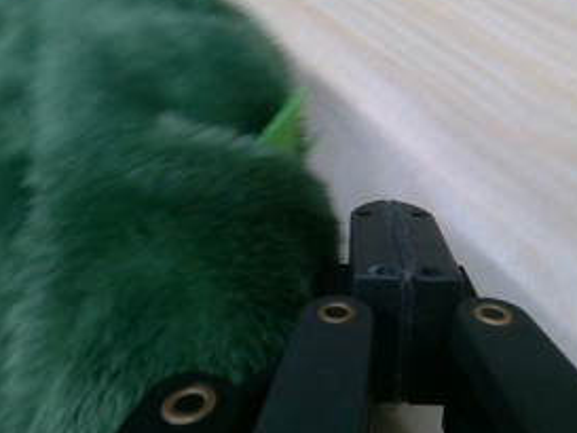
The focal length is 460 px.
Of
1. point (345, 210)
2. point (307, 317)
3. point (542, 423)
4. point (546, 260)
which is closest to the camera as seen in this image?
point (542, 423)

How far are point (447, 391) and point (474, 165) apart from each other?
79 mm

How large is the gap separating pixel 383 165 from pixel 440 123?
2.4 cm

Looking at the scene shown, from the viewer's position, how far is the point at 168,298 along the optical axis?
0.268 ft

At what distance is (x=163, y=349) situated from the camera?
78mm

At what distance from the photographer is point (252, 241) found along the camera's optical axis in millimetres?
85

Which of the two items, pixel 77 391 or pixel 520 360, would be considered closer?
pixel 520 360

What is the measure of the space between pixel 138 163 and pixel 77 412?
42mm

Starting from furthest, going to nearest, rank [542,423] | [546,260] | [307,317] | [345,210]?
1. [345,210]
2. [546,260]
3. [307,317]
4. [542,423]

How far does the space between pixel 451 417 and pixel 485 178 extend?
79mm

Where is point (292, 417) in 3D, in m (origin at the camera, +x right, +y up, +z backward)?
(0.001, -0.022, -0.052)

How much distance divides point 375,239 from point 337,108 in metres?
0.080

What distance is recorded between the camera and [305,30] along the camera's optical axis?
0.577 ft

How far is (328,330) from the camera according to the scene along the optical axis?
66 mm

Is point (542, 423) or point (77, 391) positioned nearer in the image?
point (542, 423)

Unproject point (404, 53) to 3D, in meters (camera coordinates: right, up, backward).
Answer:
(0.042, 0.058, -0.158)

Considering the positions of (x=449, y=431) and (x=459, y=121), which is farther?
(x=459, y=121)

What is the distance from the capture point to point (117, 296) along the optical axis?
8.2 centimetres

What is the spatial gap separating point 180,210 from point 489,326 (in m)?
0.055

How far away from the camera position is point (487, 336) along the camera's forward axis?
63 mm

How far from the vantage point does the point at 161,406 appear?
58mm

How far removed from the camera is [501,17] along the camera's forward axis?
15.5 centimetres

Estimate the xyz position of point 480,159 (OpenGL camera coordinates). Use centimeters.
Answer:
(5.8, 1.7, -13.3)
